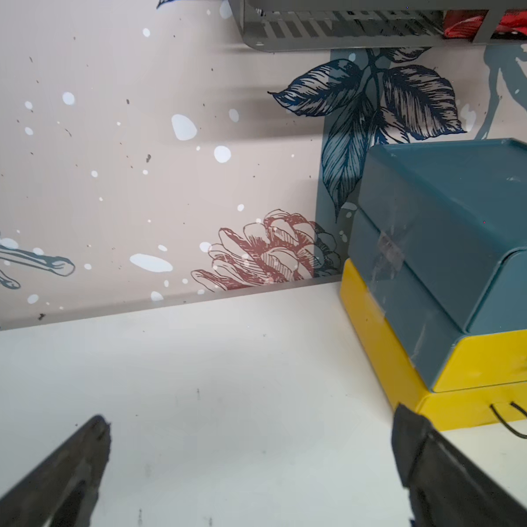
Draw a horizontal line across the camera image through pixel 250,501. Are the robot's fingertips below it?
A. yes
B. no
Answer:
B
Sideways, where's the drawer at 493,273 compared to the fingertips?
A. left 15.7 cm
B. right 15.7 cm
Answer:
B
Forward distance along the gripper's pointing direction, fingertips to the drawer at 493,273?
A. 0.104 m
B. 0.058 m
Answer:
A
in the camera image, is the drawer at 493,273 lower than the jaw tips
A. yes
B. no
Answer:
B
